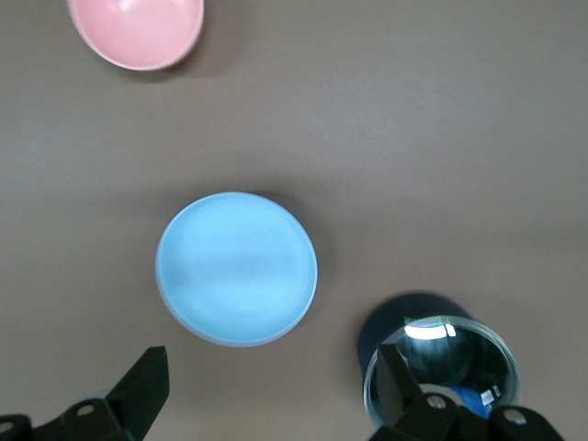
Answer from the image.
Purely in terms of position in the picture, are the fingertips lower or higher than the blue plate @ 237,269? The fingertips are lower in the picture.
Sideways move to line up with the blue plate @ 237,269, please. It's 6.0 cm left.
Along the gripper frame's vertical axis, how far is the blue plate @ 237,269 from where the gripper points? It's 3.2 cm down.
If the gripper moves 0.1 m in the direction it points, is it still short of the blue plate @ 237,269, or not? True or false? True.
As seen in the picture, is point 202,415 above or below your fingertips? Point 202,415 appears below the fingertips in the picture.
